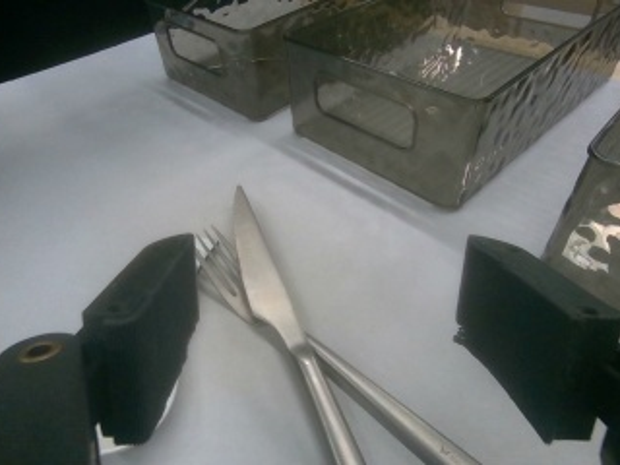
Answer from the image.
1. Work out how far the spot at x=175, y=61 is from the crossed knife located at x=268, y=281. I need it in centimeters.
approx. 28.1 cm
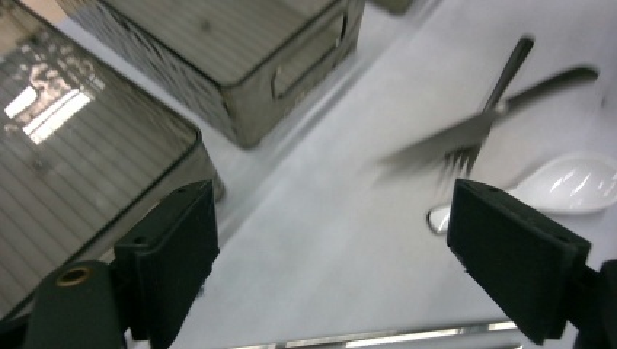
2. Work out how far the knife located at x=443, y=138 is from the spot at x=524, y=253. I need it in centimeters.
approx. 18.5 cm
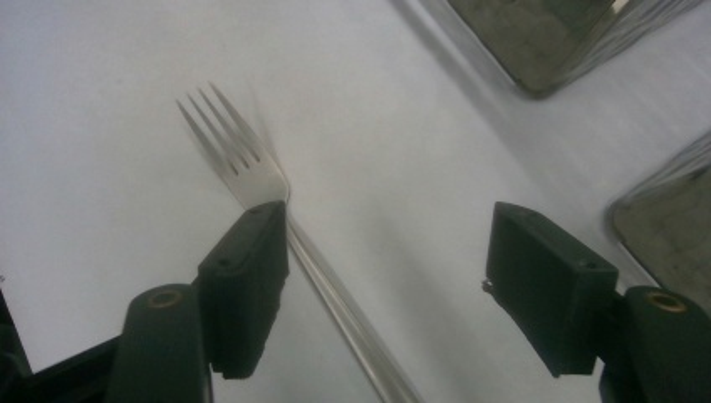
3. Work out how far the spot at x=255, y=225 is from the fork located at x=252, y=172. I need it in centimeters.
approx. 9.2 cm
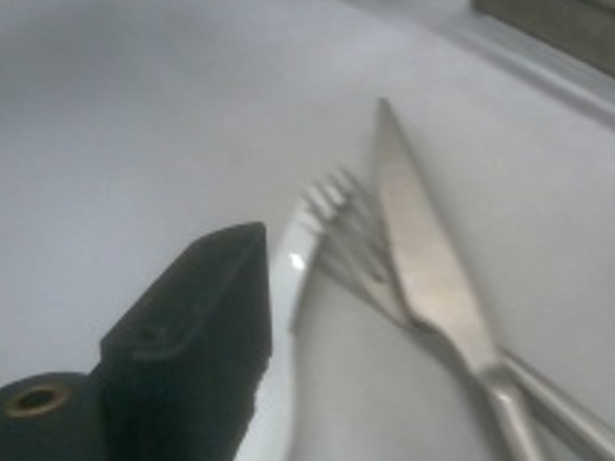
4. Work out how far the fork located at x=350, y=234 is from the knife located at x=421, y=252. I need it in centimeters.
approx. 3.5 cm
